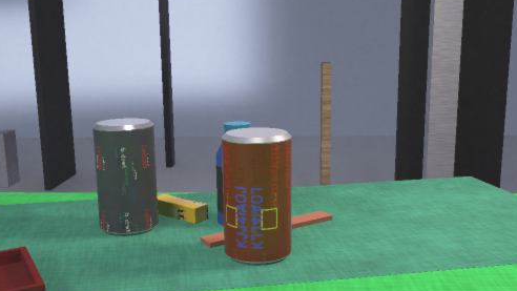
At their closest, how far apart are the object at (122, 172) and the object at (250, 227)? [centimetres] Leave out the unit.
10

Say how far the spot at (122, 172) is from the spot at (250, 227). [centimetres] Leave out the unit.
16

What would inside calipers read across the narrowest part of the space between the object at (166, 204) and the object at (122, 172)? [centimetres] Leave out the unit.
2

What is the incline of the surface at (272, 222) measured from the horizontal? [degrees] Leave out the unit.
90

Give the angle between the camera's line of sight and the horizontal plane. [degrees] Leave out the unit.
11

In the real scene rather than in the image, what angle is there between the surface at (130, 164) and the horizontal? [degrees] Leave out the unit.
90

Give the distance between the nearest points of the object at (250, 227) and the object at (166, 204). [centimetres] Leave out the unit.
8

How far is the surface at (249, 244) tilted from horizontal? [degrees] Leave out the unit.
90

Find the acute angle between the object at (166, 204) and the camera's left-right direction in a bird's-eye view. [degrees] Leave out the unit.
37

